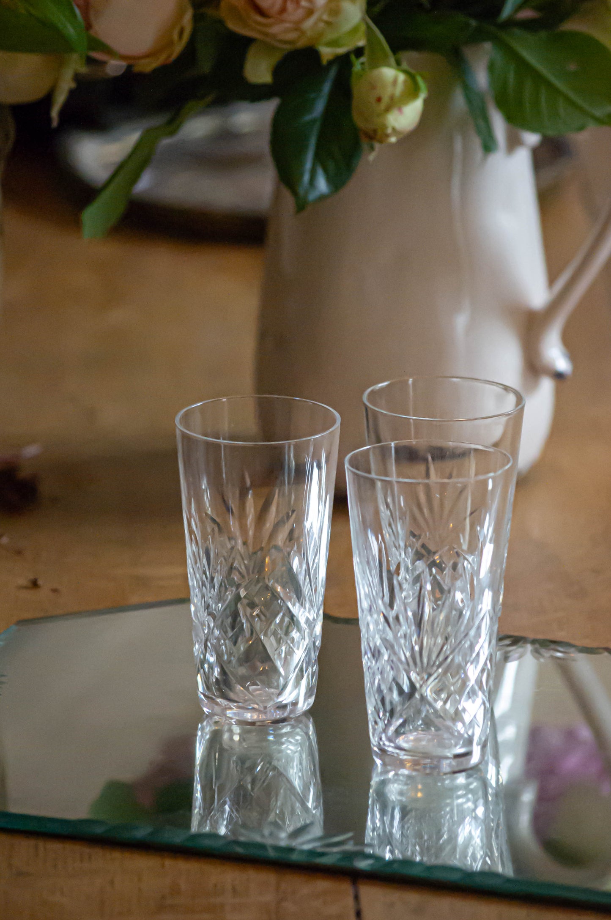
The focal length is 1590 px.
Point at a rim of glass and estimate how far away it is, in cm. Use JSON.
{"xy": [253, 398], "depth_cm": 65.6}
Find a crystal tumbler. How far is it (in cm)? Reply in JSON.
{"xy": [429, 595], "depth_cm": 60.2}
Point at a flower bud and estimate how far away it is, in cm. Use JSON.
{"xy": [387, 103], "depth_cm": 71.0}
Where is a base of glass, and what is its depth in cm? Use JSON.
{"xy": [252, 711], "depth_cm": 64.3}
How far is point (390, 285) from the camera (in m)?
0.806
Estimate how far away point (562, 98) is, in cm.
76.9
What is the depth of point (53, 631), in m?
0.715
